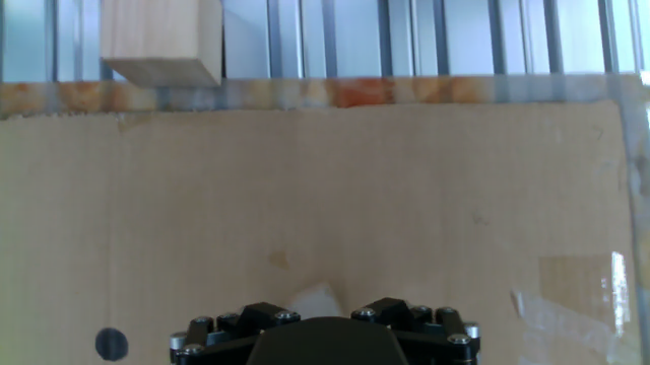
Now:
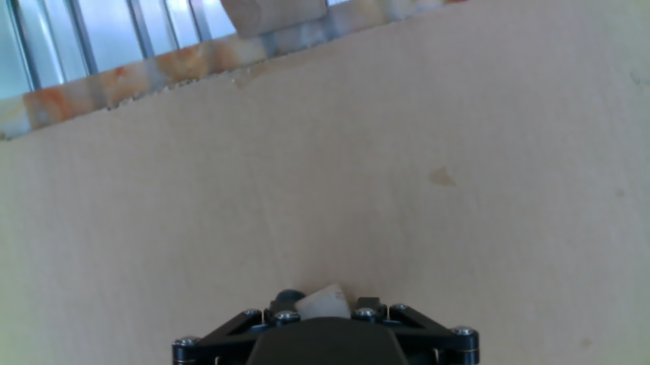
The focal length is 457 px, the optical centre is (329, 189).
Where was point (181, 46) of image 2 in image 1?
[83, 79]
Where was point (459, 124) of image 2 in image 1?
[308, 216]
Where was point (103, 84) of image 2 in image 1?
[2, 93]
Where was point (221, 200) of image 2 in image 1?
[74, 229]
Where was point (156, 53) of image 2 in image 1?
[60, 79]
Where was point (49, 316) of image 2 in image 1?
out of view
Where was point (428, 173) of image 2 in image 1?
[268, 254]
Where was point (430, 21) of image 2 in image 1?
[309, 117]
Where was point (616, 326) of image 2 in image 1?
out of view
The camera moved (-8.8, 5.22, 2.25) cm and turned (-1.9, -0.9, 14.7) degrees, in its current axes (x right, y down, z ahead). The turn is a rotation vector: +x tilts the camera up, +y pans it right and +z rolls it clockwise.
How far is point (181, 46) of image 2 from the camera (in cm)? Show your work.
Same point in image 1: (83, 79)
Lens distortion: small
With the camera's turn undone = (83, 79) rotated by (1.9, 0.9, -14.7) degrees = (69, 129)
Shift in x = 69 - 181 = -112 px
Pixels from centre = 69 - 329 = -260 px
Depth = (focal length × move right - pixels from centre × move ahead) / shift = (457 × (-8.8) - (-260) × 2.25) / (-112) = (-4021.6 - (-585)) / (-112) = -3436.6 / (-112) = 30.7 cm
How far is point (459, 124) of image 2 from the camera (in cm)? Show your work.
Same point in image 1: (308, 216)
Lens distortion: small
With the camera's turn undone = (308, 216) rotated by (1.9, 0.9, -14.7) degrees = (321, 204)
Shift in x = 321 - 459 = -138 px
Pixels from centre = 321 - 329 = -8 px
Depth = (focal length × move right - pixels from centre × move ahead) / shift = (457 × (-8.8) - (-8) × 2.25) / (-138) = (-4021.6 - (-18)) / (-138) = -4003.6 / (-138) = 29.0 cm
